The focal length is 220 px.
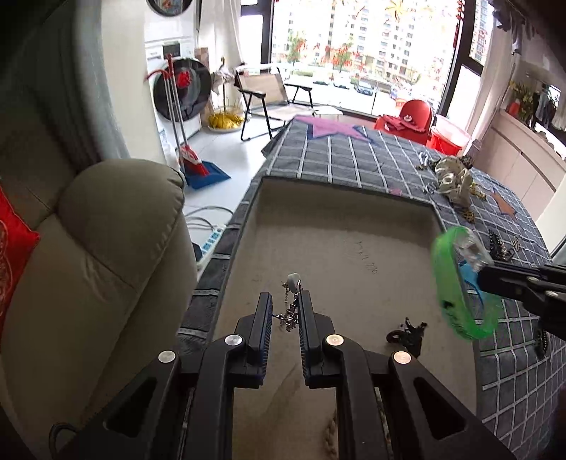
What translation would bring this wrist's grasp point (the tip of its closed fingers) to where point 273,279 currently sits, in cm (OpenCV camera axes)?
(-1.0, -0.3, 5.4)

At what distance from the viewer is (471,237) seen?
0.113 metres

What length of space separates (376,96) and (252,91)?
4.093 ft

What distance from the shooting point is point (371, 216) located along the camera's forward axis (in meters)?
0.235

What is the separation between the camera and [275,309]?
16.7 cm

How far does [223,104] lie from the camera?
1.618 meters

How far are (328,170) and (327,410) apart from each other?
0.971 ft

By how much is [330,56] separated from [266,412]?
88.34 inches

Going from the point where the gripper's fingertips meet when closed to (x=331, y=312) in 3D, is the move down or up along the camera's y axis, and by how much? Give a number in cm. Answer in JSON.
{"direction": "down", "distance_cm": 2.2}

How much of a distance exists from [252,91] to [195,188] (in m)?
0.713

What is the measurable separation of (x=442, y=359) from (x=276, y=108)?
1.672 m

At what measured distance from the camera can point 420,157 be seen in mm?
391

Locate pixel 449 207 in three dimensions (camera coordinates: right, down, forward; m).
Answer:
(0.272, -0.058, 0.285)

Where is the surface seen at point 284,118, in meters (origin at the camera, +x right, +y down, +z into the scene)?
(-0.003, -0.806, 1.260)

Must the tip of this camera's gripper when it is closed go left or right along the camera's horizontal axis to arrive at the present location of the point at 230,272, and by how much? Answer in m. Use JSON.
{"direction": "left", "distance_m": 0.040}

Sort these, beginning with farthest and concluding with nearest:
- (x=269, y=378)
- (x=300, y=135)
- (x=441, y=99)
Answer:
1. (x=441, y=99)
2. (x=300, y=135)
3. (x=269, y=378)

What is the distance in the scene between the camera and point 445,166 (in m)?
0.309

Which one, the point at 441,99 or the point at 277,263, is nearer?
the point at 277,263

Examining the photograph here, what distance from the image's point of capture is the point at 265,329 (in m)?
0.088

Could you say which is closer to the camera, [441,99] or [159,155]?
[159,155]

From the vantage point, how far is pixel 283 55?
57.79 inches

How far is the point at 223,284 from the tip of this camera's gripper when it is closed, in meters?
0.048

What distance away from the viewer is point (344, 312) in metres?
0.169

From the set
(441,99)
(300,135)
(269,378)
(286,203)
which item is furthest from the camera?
(441,99)

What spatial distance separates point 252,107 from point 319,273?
144.8cm

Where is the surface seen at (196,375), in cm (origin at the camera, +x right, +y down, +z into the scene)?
(-3.2, 4.7, 6.3)

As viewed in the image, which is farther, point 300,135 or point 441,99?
point 441,99
